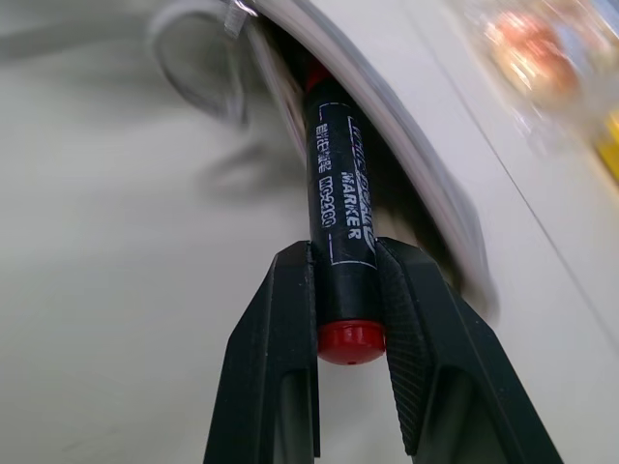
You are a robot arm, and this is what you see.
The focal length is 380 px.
[INFO] est. distance the point at (x=509, y=187) to the point at (x=342, y=257) (meters): 0.26
[INFO] additional distance the point at (x=221, y=158) beyond the point at (x=329, y=315) (meters): 0.10
[INFO] which farther the red marker located at (x=341, y=209) or the point at (x=233, y=374): red marker located at (x=341, y=209)
